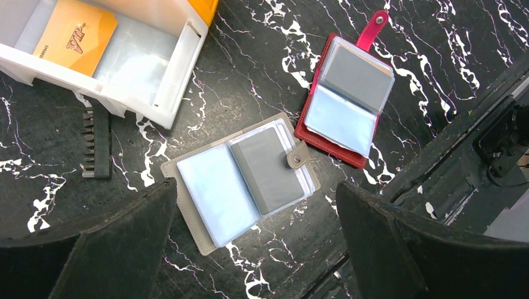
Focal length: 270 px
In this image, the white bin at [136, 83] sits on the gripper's left.
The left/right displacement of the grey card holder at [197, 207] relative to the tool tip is 59 mm left.
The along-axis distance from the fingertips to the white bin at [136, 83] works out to 161 mm.
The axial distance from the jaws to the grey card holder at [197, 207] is 46 mm.
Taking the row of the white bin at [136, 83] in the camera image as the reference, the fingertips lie below it.
